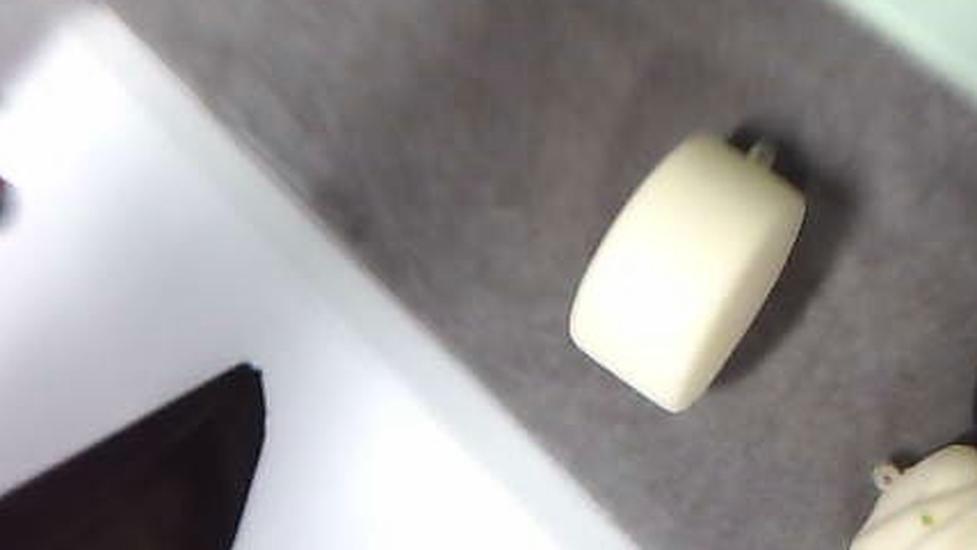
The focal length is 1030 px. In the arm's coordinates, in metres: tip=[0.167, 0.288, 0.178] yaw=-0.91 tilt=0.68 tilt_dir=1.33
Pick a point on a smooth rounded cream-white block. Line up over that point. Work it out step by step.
Smooth rounded cream-white block: at (685, 275)
Going straight down, the gripper lands at: (882, 347)
Gap right in the picture ≈ -0.034 m
Gap up in the picture ≈ 0.016 m
Picture right, in the arm's axes = (cos(yaw), sin(yaw)) = (cos(-0.91), sin(-0.91)) = (0.614, -0.790)
Picture up, in the arm's axes = (-sin(yaw), cos(yaw)) = (0.790, 0.614)
Move = gap right * picture right + gap up * picture up = -0.034 * (0.614, -0.790) + 0.016 * (0.790, 0.614) = (-0.008, 0.037) m
Goal = tip + move = (0.167, 0.288) + (-0.008, 0.037) = (0.159, 0.325) m
Distance to move = sqrt((-0.008)^2 + 0.037^2) = 0.038 m
Lined up before the move (within 0.02 m)? 0.038 >= 0.02, so no
